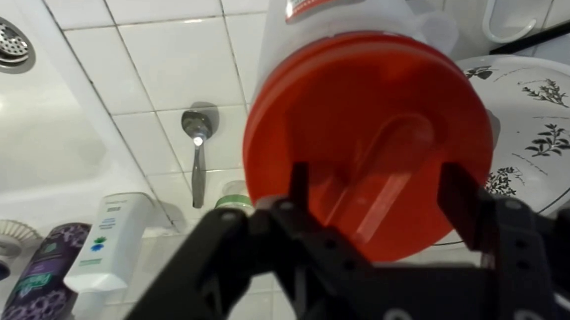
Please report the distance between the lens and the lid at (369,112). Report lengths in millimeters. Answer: 152mm.
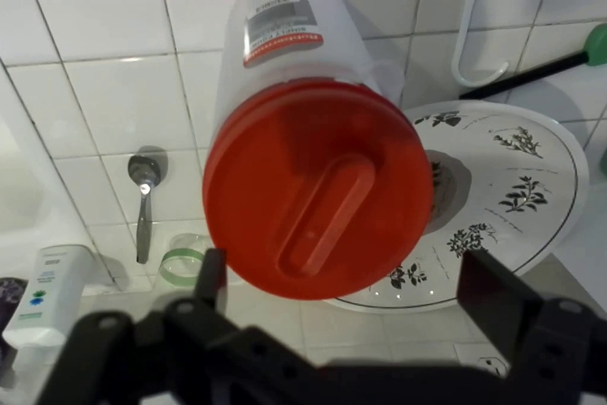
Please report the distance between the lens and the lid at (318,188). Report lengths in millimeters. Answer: 204mm.
